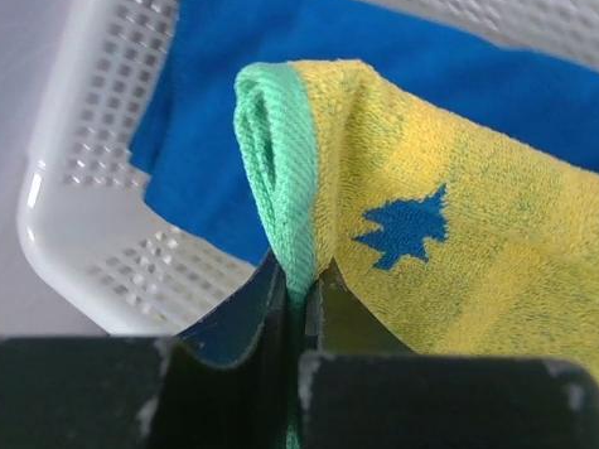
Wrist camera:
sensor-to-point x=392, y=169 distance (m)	0.141
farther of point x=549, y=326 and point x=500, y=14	point x=500, y=14
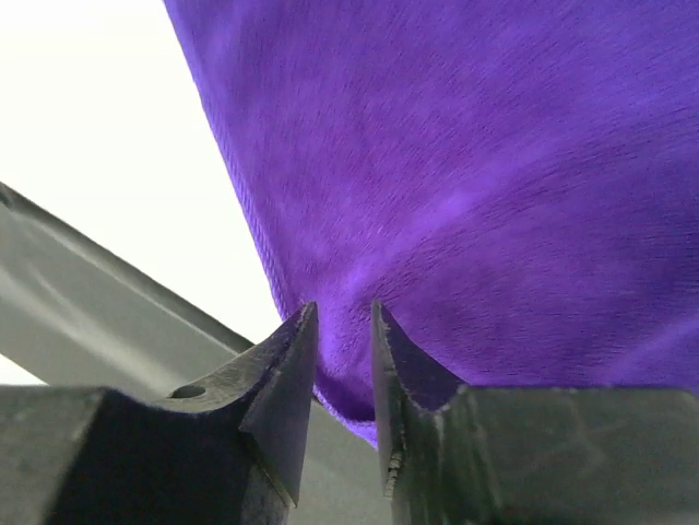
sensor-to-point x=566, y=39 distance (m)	0.124
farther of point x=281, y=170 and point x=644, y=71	point x=281, y=170
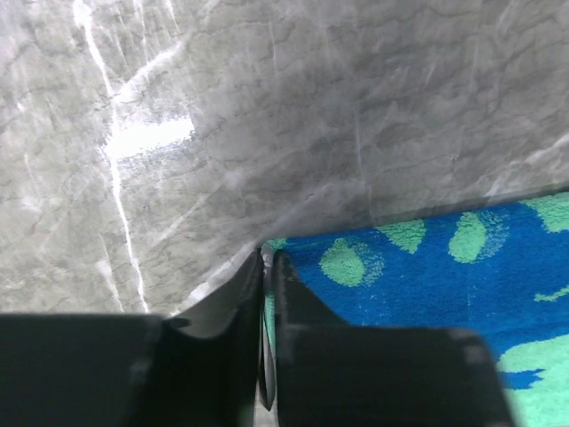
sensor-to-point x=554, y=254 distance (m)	0.155
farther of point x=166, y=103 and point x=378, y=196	point x=378, y=196
